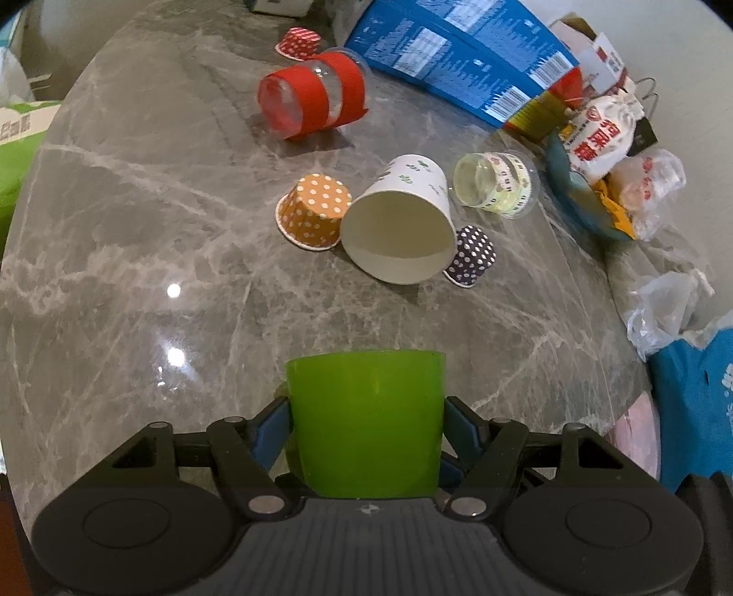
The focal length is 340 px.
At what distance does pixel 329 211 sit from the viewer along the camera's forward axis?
193mm

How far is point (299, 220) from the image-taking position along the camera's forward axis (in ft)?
0.64

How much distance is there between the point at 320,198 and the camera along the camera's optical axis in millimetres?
193

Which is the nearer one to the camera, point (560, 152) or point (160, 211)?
point (160, 211)

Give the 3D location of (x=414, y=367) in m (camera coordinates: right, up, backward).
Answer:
(0.017, -0.016, -0.121)

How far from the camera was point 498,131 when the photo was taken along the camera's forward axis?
1.570 feet

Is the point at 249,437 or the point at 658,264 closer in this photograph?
the point at 249,437

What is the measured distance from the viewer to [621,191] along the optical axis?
17.02 inches

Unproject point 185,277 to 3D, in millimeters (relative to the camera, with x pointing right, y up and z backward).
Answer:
(-98, 25, -165)

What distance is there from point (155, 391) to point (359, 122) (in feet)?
0.95

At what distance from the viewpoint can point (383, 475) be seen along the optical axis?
0.12 metres

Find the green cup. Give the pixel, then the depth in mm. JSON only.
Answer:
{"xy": [367, 422], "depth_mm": 118}

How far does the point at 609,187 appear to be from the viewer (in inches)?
18.63

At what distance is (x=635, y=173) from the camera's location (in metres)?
0.40

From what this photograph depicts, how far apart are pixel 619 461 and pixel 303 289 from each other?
177mm

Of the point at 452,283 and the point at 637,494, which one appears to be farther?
the point at 452,283

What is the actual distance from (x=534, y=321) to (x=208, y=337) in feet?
0.95

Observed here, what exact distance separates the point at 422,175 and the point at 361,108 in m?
0.09
